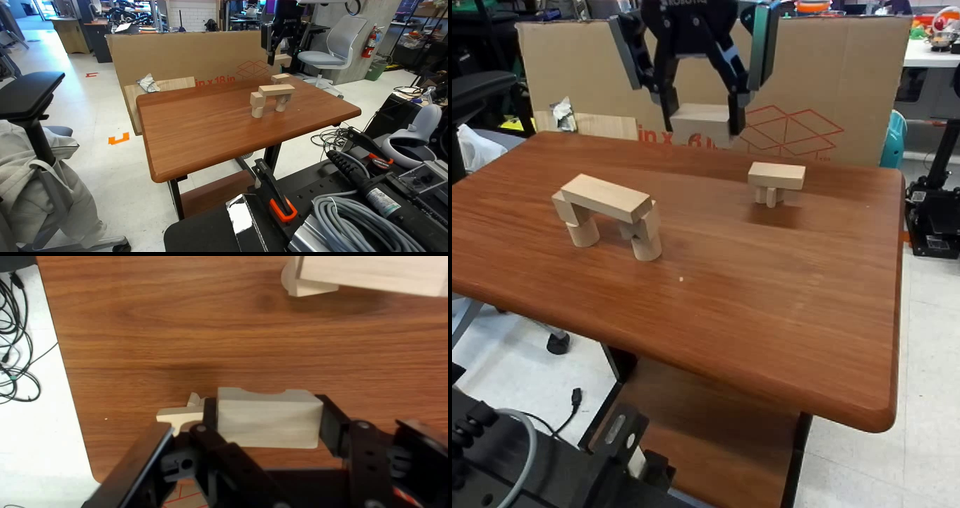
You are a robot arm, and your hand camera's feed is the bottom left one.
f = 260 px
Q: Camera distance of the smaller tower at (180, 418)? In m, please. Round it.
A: 0.22
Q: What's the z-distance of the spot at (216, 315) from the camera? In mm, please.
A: 246
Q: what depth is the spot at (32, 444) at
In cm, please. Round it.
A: 119
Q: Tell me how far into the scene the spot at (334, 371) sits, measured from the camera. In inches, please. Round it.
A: 10
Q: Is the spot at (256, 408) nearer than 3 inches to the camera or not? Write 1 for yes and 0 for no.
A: 0
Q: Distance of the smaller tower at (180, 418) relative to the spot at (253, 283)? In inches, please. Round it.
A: 5
